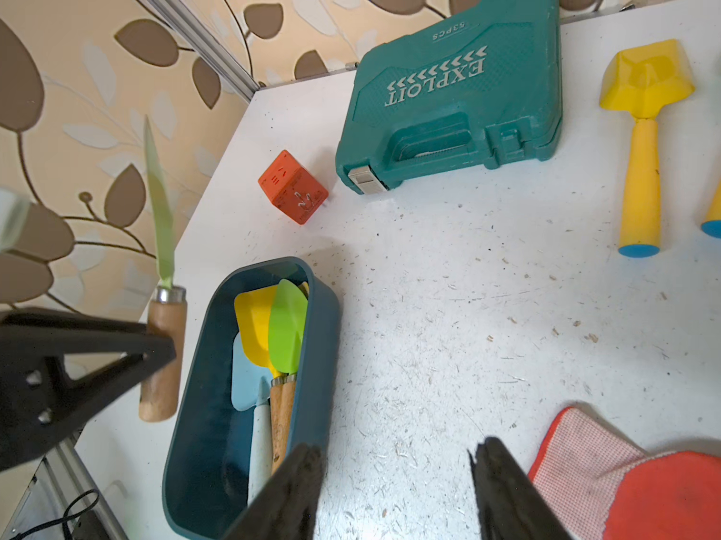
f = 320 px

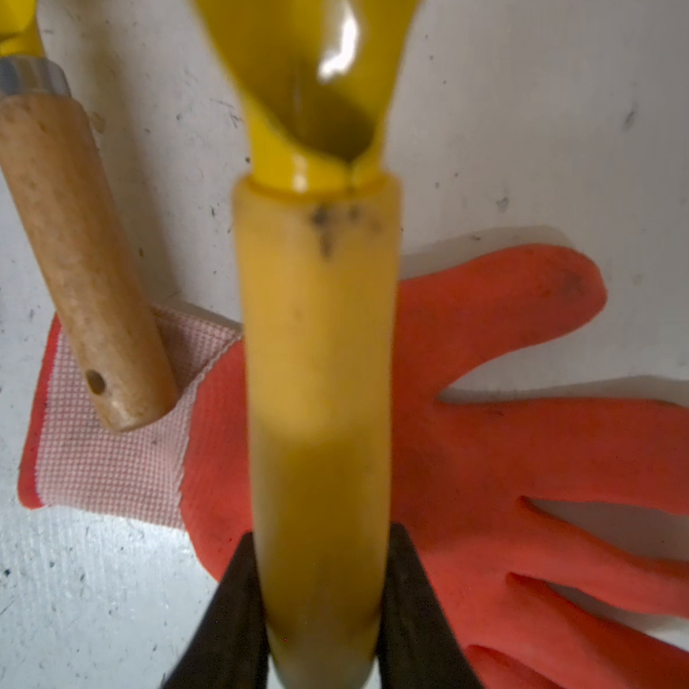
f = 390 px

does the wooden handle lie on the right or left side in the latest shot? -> Left
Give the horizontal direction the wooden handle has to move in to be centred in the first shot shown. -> Left
